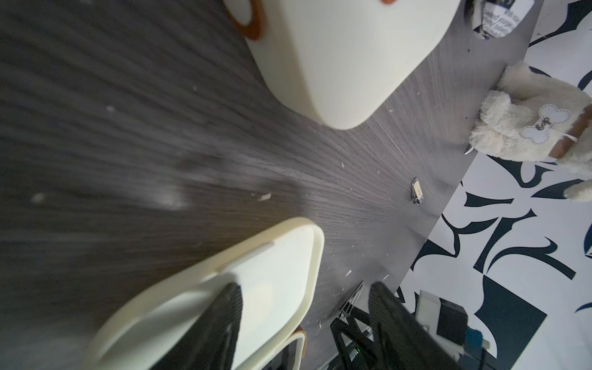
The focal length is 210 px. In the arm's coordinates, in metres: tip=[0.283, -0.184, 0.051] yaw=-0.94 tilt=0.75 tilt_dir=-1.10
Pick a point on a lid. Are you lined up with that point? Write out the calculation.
Lid: pixel (272, 256)
Spot straight below the gripper: (272, 263)
Gap right in the image ≈ 0.001 m
Gap up in the image ≈ 0.005 m
Image right, in the arm's axes = (cos(yaw), sin(yaw)) = (cos(-0.94), sin(-0.94)) = (0.590, -0.808)
Image up, in the arm's axes = (-sin(yaw), cos(yaw)) = (0.808, 0.590)
Move = gap right × image right + gap up × image up = 0.001 × (0.590, -0.808) + 0.005 × (0.808, 0.590) = (0.005, 0.002) m
New position = tip + move = (0.283, -0.184) + (0.005, 0.002) = (0.288, -0.182) m
Distance to move = √(0.005² + 0.002²) = 0.005 m
Lined up (within 0.02 m)? 0.005 < 0.02, so yes
